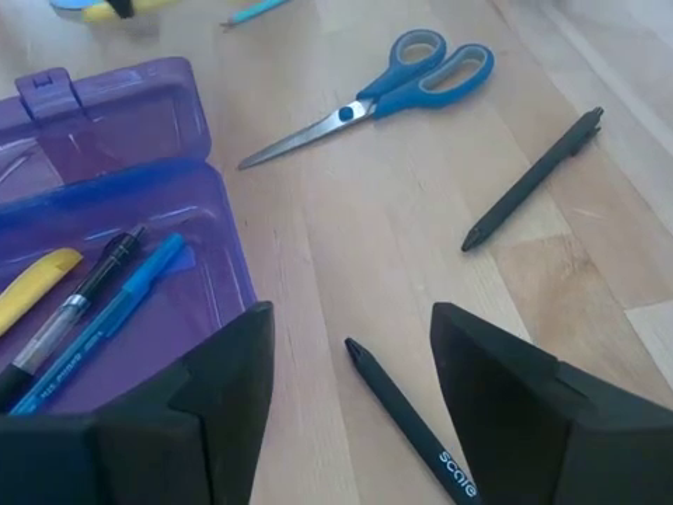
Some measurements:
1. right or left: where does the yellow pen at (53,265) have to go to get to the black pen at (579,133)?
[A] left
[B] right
[B]
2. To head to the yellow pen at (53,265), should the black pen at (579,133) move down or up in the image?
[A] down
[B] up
[A]
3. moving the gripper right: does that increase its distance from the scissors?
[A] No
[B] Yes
[A]
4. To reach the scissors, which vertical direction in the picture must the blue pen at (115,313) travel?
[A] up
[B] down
[A]
